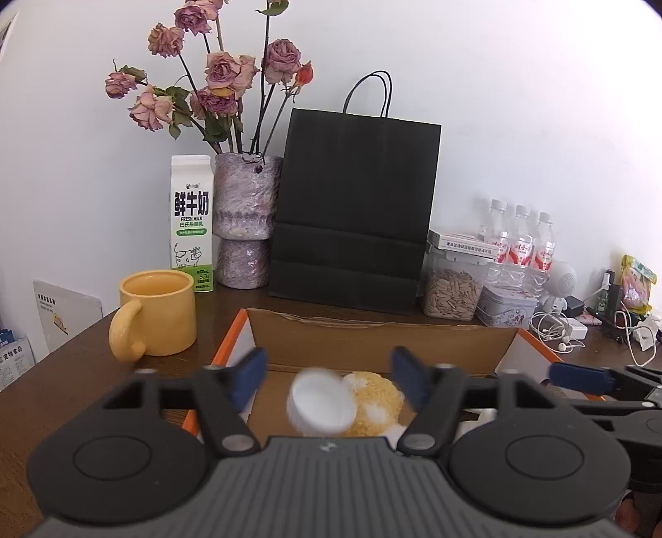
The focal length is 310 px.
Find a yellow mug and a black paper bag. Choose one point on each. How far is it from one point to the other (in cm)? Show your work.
Yellow mug: at (155, 318), depth ≈ 29.4 cm
Black paper bag: at (357, 178), depth ≈ 48.1 cm
Offset across the image ≈ 30.9 cm
Depth offset = 48.1 − 29.4 = 18.7 cm
Straight-line distance = √(offset across the image² + depth offset²) = √(30.9² + 18.7²) = 36.1 cm
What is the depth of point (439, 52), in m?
0.487
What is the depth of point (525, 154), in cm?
52.8
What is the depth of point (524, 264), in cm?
54.2
